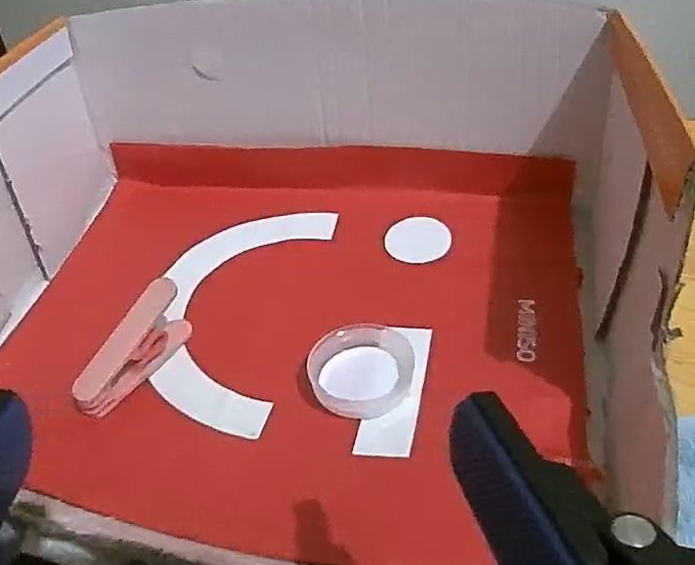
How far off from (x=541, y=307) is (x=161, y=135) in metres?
0.22

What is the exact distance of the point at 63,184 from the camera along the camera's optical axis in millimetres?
311

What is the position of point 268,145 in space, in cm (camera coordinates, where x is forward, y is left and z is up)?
(32.7, 4.1, 7.2)

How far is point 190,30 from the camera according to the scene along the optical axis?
0.955ft

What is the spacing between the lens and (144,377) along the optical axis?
0.814 feet

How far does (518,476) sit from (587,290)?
0.20 m

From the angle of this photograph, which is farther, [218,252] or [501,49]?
[218,252]

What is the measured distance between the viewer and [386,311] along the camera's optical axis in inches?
10.82

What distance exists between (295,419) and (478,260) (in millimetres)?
116

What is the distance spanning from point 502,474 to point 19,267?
0.882 feet

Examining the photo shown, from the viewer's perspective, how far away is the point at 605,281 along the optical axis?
253 millimetres

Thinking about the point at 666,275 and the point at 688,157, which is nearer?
the point at 688,157

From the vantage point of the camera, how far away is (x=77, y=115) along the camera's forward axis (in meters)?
0.32

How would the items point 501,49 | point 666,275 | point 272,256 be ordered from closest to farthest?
point 666,275
point 501,49
point 272,256

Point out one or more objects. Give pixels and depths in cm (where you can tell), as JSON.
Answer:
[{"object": "red printed floor", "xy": [310, 260], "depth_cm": 30.2}, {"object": "pink plastic clothes peg", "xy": [132, 346], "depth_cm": 23.4}, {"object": "small round clear plastic dish", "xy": [360, 368]}]

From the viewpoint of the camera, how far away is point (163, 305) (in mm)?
245

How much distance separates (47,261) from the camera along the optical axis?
30.2 cm

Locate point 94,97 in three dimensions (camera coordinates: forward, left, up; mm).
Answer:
(321, 139, 103)
